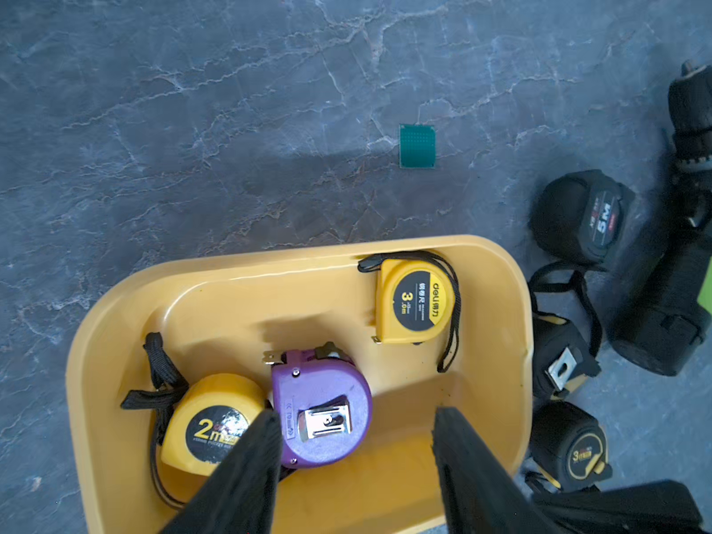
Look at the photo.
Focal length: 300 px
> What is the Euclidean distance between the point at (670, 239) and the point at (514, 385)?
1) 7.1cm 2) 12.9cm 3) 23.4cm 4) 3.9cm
3)
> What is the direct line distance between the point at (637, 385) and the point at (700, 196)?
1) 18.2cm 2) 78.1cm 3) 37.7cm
1)
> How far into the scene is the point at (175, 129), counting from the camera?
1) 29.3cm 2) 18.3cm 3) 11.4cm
2)
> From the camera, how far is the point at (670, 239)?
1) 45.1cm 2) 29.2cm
2)
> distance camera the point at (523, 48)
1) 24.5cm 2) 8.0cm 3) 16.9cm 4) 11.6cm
1)
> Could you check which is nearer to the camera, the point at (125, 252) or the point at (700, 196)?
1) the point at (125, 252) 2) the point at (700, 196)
1)
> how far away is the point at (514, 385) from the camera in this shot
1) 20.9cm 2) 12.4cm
1)
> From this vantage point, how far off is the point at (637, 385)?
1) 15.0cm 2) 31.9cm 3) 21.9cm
2)
